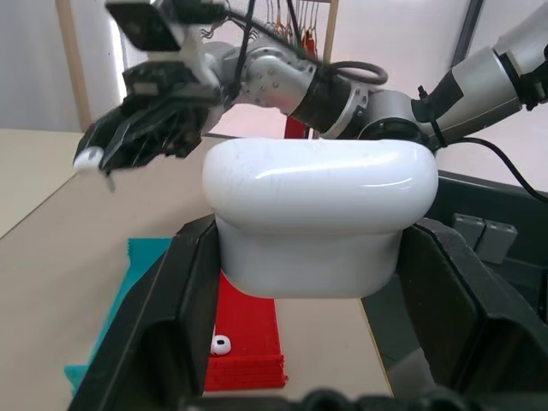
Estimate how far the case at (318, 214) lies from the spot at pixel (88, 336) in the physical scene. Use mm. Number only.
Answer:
262
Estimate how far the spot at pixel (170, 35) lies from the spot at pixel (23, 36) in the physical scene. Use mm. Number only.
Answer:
909
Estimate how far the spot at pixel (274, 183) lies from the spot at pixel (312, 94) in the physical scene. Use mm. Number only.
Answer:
273
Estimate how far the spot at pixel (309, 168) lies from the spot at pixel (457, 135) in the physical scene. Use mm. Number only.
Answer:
306
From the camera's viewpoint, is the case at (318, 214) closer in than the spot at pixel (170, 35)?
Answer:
yes
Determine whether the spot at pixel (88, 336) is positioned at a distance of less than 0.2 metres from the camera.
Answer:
no
